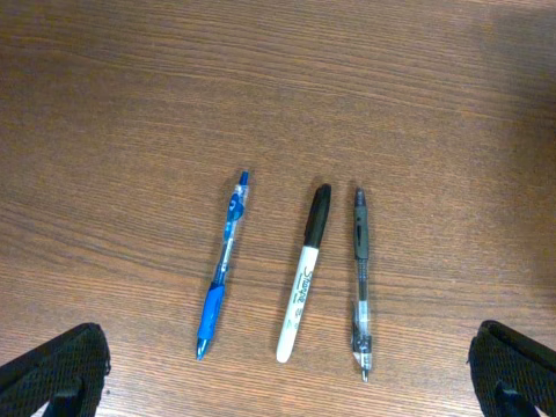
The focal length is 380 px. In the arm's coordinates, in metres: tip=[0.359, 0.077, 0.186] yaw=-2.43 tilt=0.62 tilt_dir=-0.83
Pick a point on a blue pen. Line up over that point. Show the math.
Blue pen: pixel (213, 302)
Where the gripper would land: (297, 296)
Gap right in the image: about -0.061 m
Gap up in the image: about -0.005 m
Image right, in the arm's axes = (cos(yaw), sin(yaw)) = (cos(-2.43), sin(-2.43)) = (-0.757, -0.653)
Image up, in the arm's axes = (-sin(yaw), cos(yaw)) = (0.653, -0.757)
Move = gap right * image right + gap up * image up = -0.061 * (-0.757, -0.653) + (-0.005) * (0.653, -0.757) = (0.043, 0.044) m
Goal = tip + move = (0.359, 0.077) + (0.043, 0.044) = (0.402, 0.121) m
Distance to move = sqrt(0.043^2 + 0.044^2) = 0.062 m
Lined up already (within 0.02 m)? 0.062 >= 0.02, so no
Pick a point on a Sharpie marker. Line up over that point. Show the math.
Sharpie marker: pixel (321, 202)
Where the gripper would land: (297, 296)
Gap right in the image: about 0.017 m
Gap up in the image: about 0.071 m
Image right, in the arm's axes = (cos(yaw), sin(yaw)) = (cos(-2.43), sin(-2.43)) = (-0.757, -0.653)
Image up, in the arm's axes = (-sin(yaw), cos(yaw)) = (0.653, -0.757)
Move = gap right * image right + gap up * image up = 0.017 * (-0.757, -0.653) + 0.071 * (0.653, -0.757) = (0.033, -0.065) m
Goal = tip + move = (0.359, 0.077) + (0.033, -0.065) = (0.392, 0.012) m
Distance to move = sqrt(0.033^2 + (-0.065)^2) = 0.073 m
Lined up already (within 0.02 m)? 0.073 >= 0.02, so no
